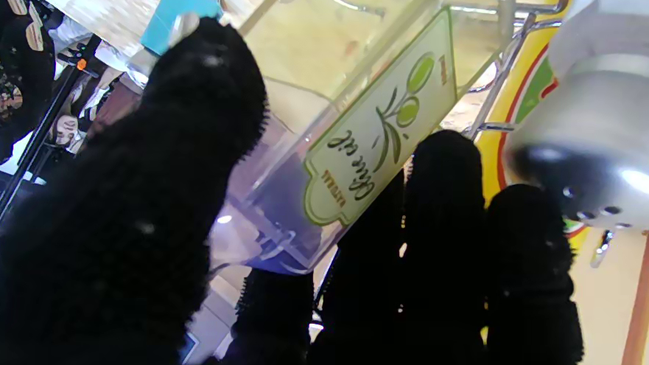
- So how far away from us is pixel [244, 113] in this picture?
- I'd say 81 millimetres.
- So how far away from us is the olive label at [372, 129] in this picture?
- I'd say 106 millimetres.
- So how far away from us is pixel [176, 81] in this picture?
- I'd say 76 millimetres.
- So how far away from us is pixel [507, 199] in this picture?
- I'd say 103 millimetres.
